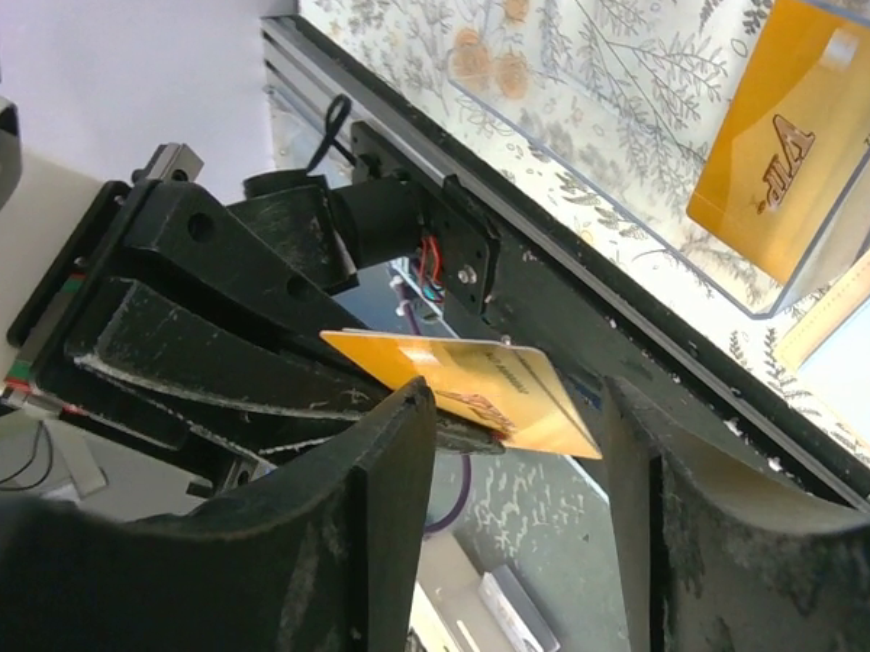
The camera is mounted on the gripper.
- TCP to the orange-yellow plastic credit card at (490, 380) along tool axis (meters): 0.009
